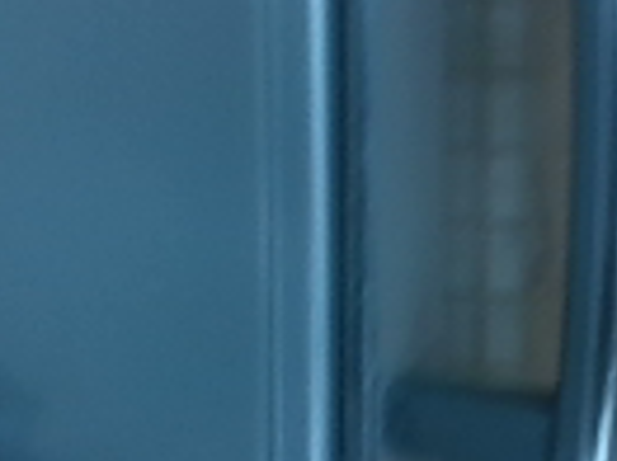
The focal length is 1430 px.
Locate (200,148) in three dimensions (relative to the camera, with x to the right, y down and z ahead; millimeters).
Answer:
(-18, -14, 241)

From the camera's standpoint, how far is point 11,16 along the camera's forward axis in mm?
249

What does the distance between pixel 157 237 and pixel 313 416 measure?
4.0cm

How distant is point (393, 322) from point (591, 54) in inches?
2.31

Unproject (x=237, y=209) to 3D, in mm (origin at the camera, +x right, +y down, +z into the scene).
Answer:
(-12, -3, 240)

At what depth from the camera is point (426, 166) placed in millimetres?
249

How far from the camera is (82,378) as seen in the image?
25.1cm

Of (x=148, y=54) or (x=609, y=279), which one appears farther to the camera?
(x=148, y=54)

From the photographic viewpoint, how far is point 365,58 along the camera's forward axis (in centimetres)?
23.6

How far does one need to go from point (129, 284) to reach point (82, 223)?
1.3 cm

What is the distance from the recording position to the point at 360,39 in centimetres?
23.6

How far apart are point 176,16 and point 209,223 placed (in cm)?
3.4

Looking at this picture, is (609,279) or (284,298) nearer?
(609,279)

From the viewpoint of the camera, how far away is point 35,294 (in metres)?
0.252

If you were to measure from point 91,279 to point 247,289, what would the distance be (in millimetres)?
28

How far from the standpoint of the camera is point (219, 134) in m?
0.240

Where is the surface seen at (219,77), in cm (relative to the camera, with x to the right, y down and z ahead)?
(-1.5, -2.5, 23.9)

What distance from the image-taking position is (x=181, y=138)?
0.793ft

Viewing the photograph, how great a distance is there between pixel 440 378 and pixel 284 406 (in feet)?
0.088

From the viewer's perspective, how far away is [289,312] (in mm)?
239

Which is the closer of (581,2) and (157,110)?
(581,2)
